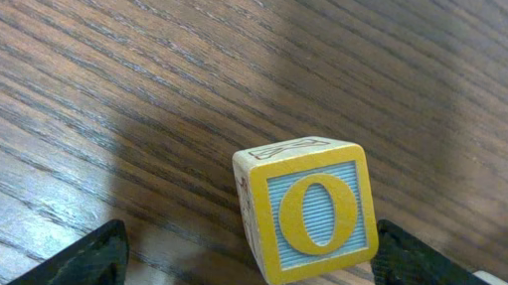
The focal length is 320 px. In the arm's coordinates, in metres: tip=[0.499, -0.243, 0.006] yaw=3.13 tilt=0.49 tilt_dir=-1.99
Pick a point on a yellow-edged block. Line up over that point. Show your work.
Yellow-edged block: pixel (301, 176)
Where the gripper would land: (242, 239)
Gap right in the image ≈ 0.009 m
Gap up in the image ≈ 0.022 m
Image right, in the arm's axes = (cos(yaw), sin(yaw)) = (cos(3.13), sin(3.13)) = (-1.000, 0.012)
Image up, in the arm's axes = (-sin(yaw), cos(yaw)) = (-0.012, -1.000)
Move = gap right * image right + gap up * image up = 0.009 * (-1.000, 0.012) + 0.022 * (-0.012, -1.000) = (-0.009, -0.022) m
New position = tip + move = (0.499, -0.243) + (-0.009, -0.022) = (0.490, -0.265) m
Distance to move = sqrt((-0.009)^2 + (-0.022)^2) = 0.024 m
Lined up to begin with (within 0.02 m)? 0.024 >= 0.02, so no
